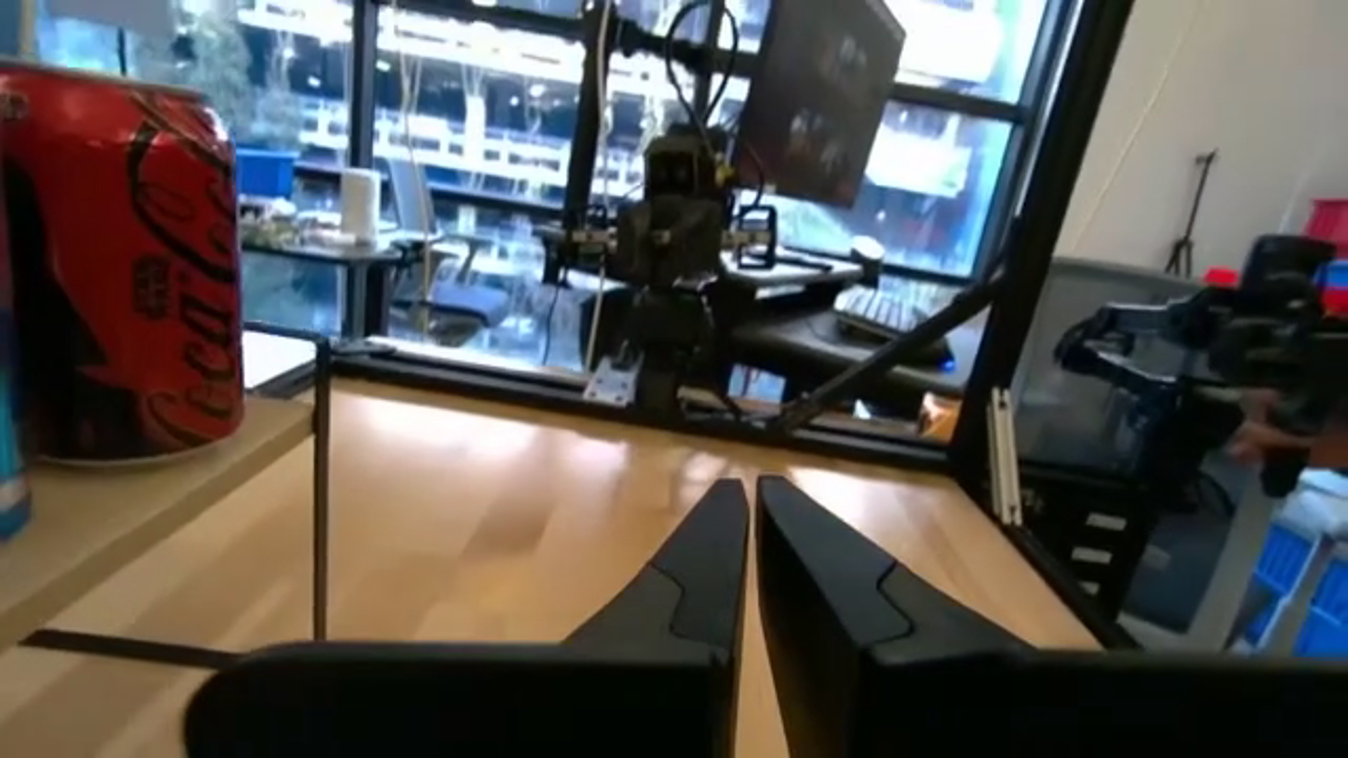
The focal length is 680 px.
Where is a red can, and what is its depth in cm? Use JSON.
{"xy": [119, 150], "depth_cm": 18.8}
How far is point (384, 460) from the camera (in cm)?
57.7
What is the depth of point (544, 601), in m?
0.432
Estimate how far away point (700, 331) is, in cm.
73.0
